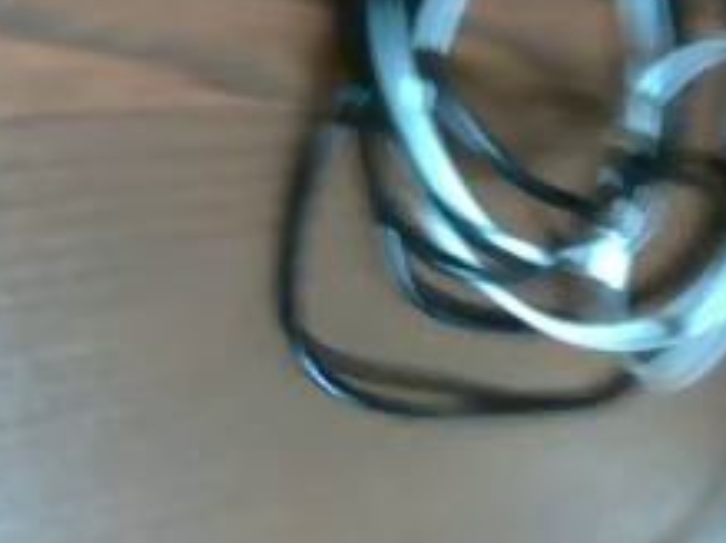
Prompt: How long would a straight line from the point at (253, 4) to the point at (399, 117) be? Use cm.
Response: Roughly 4.0 cm

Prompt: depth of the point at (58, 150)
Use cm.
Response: Roughly 20.2 cm

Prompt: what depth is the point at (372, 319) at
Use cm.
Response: Roughly 25.7 cm

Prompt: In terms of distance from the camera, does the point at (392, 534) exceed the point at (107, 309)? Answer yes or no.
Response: Yes

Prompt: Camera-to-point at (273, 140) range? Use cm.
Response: Roughly 22.9 cm

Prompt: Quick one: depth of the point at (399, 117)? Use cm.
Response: Roughly 23.8 cm

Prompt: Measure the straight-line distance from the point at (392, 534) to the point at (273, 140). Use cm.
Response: Roughly 11.1 cm

